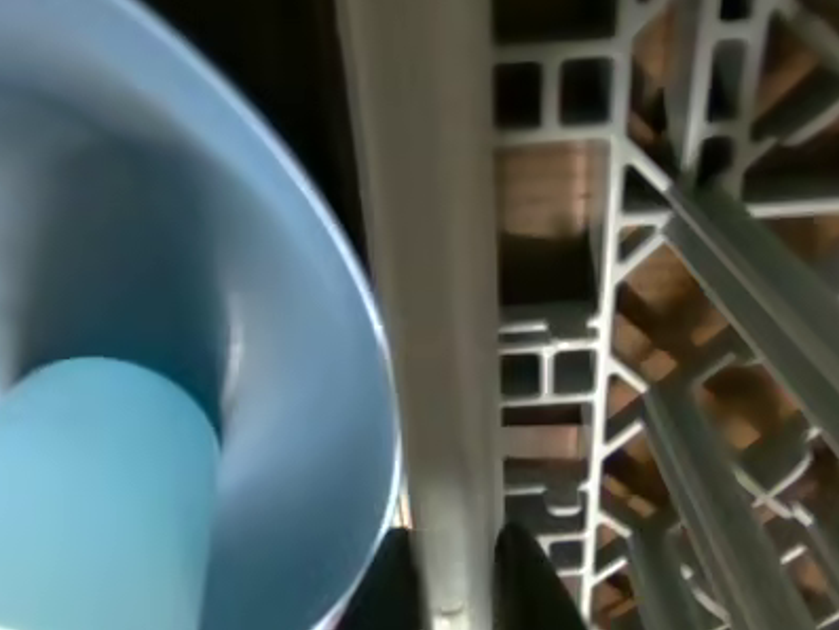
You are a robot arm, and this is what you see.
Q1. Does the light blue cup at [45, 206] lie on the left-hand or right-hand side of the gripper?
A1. Left

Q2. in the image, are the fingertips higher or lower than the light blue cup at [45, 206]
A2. Lower

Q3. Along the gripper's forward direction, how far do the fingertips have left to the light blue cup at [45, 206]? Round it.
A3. 8cm

